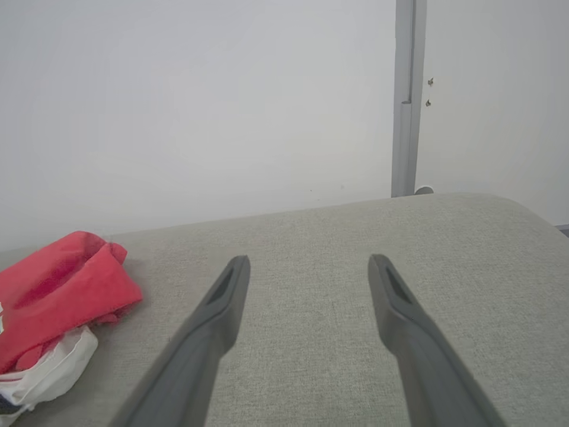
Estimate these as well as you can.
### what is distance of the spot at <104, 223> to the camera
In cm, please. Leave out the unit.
65

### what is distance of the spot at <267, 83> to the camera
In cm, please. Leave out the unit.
51

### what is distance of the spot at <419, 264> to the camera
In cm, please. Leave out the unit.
31

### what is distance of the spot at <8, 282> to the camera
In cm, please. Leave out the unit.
30

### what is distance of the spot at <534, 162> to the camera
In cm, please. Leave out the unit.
65

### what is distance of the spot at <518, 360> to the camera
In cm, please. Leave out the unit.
21

